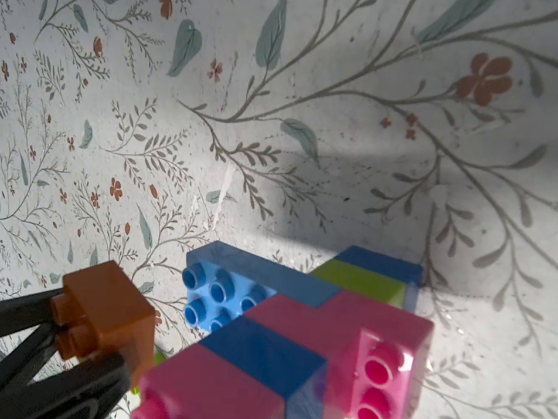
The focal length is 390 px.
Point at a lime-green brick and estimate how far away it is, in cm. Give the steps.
Location: (349, 277)
Endpoints: (319, 267), (404, 296)
Span in the image = √((404 - 319)² + (296 - 267)²) = 90 px
Physical span ≈ 3.3 cm
Depth = focal length × physical span / span in the image = 390 × 3.3 / 90 = 14.3 cm
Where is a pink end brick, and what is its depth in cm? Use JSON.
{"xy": [208, 409], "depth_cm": 8.9}
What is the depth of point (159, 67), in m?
0.235
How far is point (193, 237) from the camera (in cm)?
25.1
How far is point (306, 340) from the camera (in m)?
0.113
